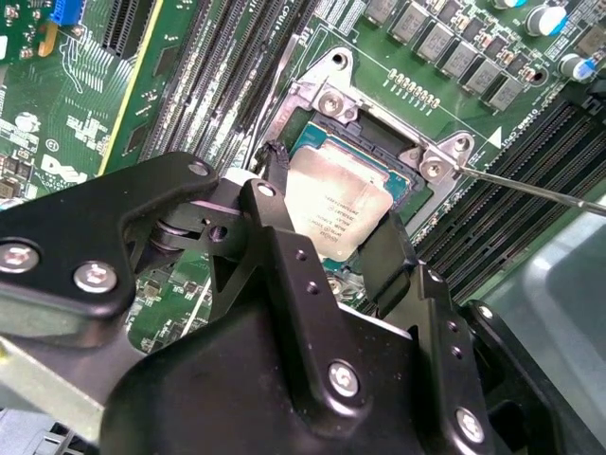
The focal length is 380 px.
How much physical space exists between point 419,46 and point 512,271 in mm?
112

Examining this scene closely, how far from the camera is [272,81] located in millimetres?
134

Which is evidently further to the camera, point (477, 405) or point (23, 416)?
point (23, 416)

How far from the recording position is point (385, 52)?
12.9 centimetres

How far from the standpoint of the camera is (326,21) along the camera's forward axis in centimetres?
12.4

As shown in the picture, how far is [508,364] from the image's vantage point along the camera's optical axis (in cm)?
9.9

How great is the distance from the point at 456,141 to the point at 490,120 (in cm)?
1.4

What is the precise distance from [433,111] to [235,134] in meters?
0.075

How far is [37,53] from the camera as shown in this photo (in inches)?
4.85

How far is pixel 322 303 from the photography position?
75mm

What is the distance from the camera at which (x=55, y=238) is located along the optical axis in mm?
64

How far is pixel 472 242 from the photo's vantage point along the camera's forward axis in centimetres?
16.4

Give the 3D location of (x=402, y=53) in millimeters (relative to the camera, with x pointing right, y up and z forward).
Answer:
(35, 59, 128)

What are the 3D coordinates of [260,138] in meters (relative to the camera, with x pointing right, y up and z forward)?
(-0.016, 0.033, 0.146)

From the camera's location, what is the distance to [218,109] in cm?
14.0

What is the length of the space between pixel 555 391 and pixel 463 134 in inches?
3.54

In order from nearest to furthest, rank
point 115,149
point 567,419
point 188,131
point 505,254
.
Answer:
point 567,419, point 115,149, point 188,131, point 505,254

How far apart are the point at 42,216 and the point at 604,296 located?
175mm

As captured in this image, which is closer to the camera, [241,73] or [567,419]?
[567,419]

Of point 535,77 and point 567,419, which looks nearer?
point 567,419

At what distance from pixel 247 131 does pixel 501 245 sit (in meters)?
0.119

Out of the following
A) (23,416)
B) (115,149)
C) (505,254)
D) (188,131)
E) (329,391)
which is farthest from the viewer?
(23,416)

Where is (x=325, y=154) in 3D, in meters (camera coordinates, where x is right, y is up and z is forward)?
(0.009, 0.025, 0.137)
